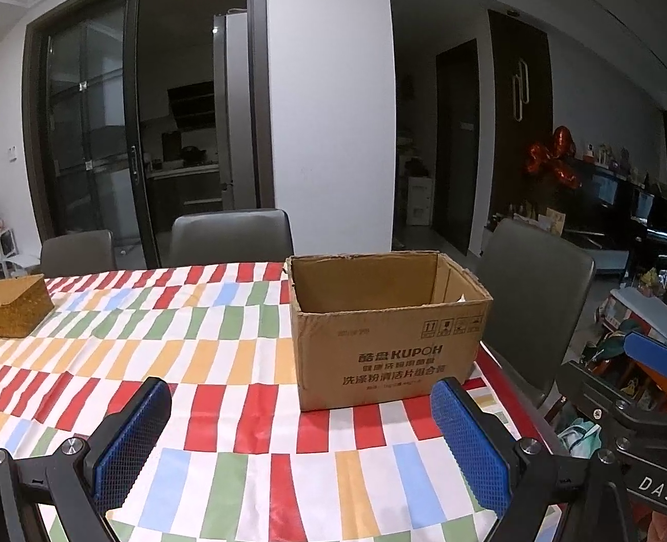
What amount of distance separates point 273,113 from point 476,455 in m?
1.504

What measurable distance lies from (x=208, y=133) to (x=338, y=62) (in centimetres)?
252.5

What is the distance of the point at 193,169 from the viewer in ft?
10.448

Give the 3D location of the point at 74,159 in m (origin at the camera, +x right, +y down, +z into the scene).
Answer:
(-1.505, -0.706, 1.317)

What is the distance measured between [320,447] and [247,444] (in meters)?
0.085

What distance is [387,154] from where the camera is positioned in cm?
146.7

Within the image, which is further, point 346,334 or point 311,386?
point 311,386

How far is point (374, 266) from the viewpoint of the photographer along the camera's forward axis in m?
0.455

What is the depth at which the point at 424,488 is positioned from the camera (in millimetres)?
267

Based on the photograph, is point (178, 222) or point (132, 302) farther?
point (178, 222)

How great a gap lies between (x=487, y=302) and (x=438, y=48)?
373.7 centimetres

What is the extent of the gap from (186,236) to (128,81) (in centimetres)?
115.8

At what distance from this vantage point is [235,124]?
1468 millimetres

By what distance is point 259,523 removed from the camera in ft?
0.741

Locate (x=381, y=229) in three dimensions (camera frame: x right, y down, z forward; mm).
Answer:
(250, -217, 1627)

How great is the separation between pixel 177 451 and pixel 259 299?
37.5 centimetres

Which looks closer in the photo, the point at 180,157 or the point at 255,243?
the point at 255,243

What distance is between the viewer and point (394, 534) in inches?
8.67

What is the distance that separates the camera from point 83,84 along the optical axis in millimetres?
1142

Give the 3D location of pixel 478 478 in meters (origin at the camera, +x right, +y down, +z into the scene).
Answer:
(0.045, 0.059, 0.071)

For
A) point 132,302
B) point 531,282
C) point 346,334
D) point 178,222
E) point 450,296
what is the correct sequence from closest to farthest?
point 346,334 → point 450,296 → point 132,302 → point 531,282 → point 178,222

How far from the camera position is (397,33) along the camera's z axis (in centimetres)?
287.3

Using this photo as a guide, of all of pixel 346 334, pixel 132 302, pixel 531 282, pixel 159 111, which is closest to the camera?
pixel 346 334
